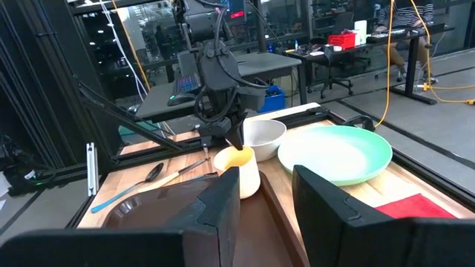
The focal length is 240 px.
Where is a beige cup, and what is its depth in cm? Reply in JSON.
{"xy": [231, 158], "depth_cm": 52.4}
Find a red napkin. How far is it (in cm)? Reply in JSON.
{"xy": [416, 206], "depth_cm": 40.5}
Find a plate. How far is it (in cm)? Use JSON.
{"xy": [344, 152], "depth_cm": 61.0}
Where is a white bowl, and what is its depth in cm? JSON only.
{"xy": [264, 132], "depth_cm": 72.6}
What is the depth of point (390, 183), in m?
0.48
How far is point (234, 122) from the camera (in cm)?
47.5
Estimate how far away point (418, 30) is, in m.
2.43
